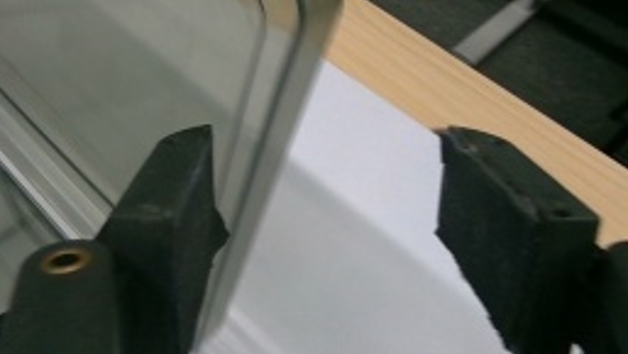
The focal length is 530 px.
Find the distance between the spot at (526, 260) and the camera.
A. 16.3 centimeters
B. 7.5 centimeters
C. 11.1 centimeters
B.
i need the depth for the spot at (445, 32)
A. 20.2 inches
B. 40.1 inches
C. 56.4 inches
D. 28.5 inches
C.
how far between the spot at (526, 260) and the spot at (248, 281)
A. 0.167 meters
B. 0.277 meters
A.
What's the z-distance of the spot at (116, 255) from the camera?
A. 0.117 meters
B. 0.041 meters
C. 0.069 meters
C.
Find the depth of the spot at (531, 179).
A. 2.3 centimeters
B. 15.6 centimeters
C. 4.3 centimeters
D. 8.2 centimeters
D.
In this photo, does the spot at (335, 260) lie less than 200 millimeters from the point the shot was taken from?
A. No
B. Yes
A.
